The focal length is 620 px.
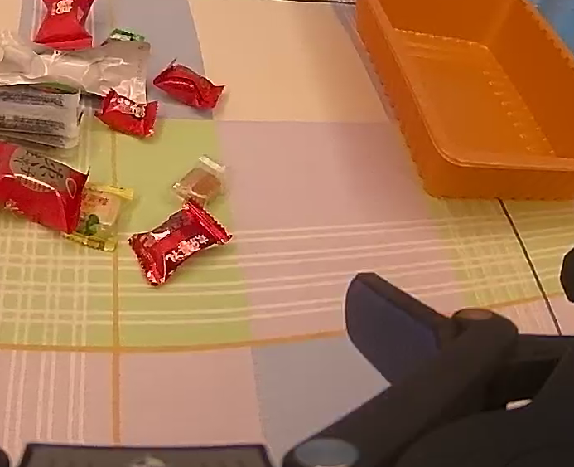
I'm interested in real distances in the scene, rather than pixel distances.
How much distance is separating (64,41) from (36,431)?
29.0cm

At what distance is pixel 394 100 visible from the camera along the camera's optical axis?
19.44 inches

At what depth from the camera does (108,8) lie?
0.485 m

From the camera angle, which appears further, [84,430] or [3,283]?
[3,283]

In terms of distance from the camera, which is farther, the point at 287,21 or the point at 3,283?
the point at 287,21

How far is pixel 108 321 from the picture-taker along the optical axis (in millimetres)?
317

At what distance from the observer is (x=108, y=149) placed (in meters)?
0.390

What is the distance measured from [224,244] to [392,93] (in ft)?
0.694

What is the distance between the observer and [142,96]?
1.350 feet

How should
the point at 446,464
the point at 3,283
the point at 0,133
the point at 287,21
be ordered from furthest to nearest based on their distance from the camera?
the point at 287,21 → the point at 0,133 → the point at 3,283 → the point at 446,464

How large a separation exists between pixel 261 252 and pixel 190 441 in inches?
5.02

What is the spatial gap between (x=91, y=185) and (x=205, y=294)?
0.098 metres

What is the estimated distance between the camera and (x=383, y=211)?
42.9 centimetres

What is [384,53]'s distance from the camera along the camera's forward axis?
1.626 ft

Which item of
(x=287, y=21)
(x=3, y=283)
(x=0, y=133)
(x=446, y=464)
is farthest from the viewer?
(x=287, y=21)

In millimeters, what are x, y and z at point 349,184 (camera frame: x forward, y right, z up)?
(435, 44, 33)

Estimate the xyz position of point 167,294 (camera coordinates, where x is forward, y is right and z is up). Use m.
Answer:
(0.339, -0.065, -0.034)

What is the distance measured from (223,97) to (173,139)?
0.064 m

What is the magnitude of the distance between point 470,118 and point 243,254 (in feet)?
0.902

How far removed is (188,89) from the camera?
43.0 cm

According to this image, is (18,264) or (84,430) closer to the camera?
(84,430)

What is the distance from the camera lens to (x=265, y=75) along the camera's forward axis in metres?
0.488

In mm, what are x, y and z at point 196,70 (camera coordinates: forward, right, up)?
(466, -69, 126)
